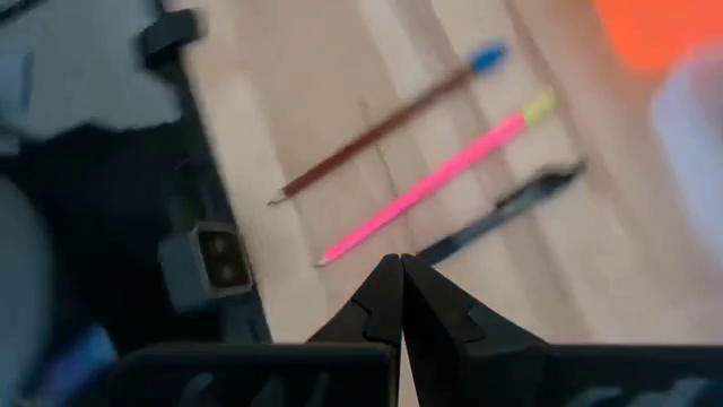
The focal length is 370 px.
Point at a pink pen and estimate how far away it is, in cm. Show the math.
Location: (538, 107)
Edge pixels: (318, 266), (554, 96)
Size in pixels = sqrt((554 - 318)**2 + (266 - 96)**2) = 291 px
Real size ~ 18.0 cm
Depth = focal length * real size / size in pixels = 370 * 18.0 / 291 = 22.9 cm
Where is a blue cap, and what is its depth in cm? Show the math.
Location: (493, 52)
Edge pixels: (473, 69), (503, 44)
Size in pixels = sqrt((503 - 473)**2 + (69 - 44)**2) = 39 px
Real size ~ 2.6 cm
Depth = focal length * real size / size in pixels = 370 * 2.6 / 39 = 24.7 cm
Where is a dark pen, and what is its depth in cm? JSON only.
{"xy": [554, 180], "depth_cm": 21.4}
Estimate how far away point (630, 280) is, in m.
0.200
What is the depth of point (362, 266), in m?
0.229
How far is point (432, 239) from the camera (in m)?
0.223
